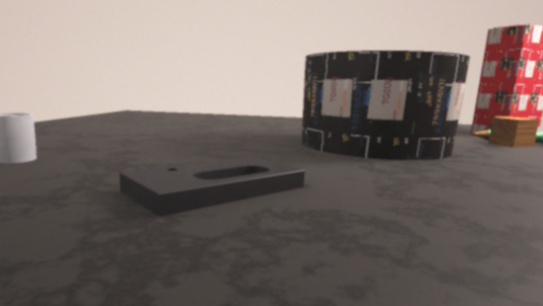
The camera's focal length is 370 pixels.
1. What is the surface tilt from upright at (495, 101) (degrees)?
Roughly 0 deg.
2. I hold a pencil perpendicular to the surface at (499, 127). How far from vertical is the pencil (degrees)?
Roughly 90 deg.
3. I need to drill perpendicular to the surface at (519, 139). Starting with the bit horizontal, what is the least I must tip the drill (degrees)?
Roughly 1 deg.
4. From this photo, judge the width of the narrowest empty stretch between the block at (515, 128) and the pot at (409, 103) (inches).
Roughly 4.5 inches.
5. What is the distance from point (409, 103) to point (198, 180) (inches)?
Roughly 10.0 inches.
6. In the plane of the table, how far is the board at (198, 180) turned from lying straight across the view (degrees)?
Roughly 42 deg.
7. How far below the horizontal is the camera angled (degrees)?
Roughly 10 deg.
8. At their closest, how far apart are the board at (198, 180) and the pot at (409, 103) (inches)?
Roughly 5.4 inches.
